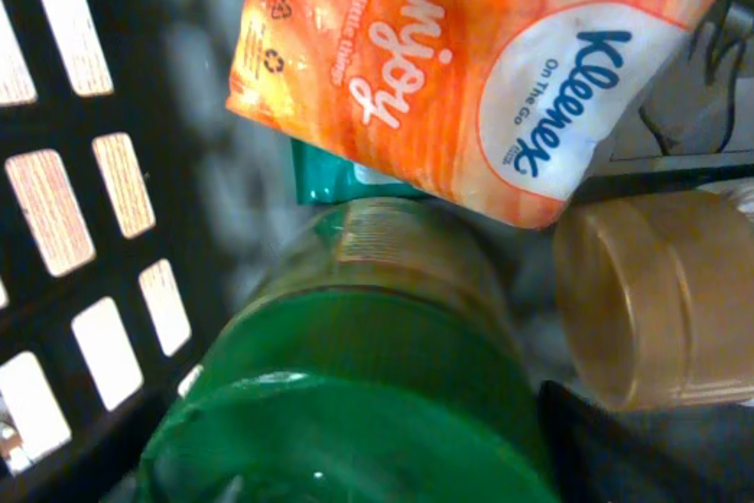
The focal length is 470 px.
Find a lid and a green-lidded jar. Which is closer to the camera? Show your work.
Lid: pixel (672, 295), depth ≈ 8.4 cm
Green-lidded jar: pixel (357, 402), depth ≈ 5.9 cm
Compare the depths: 5.9 < 8.4
Closer to the camera: green-lidded jar
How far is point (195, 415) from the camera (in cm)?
6.2
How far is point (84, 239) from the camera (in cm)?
10.3
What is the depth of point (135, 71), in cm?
11.8
